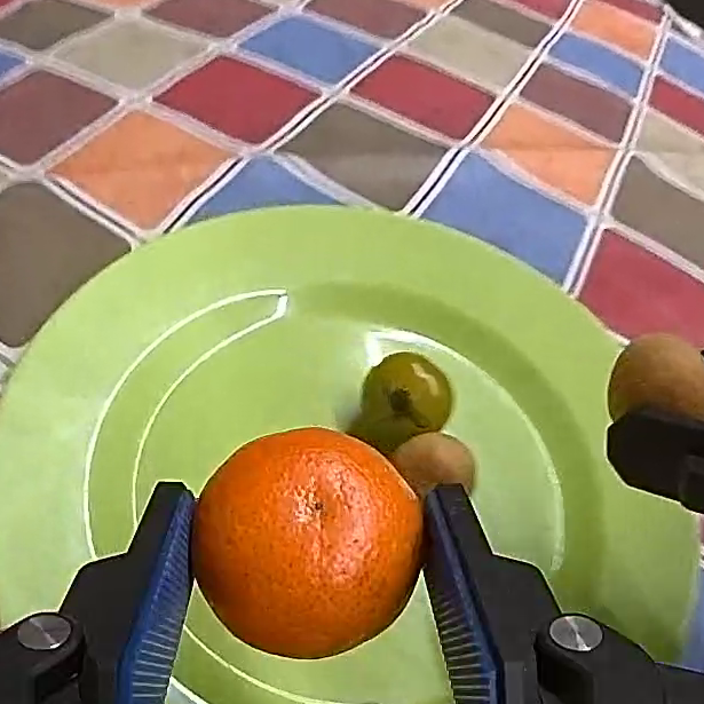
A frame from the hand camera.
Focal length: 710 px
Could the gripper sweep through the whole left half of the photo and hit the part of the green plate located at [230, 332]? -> yes
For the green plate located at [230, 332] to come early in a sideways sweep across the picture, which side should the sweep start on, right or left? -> left
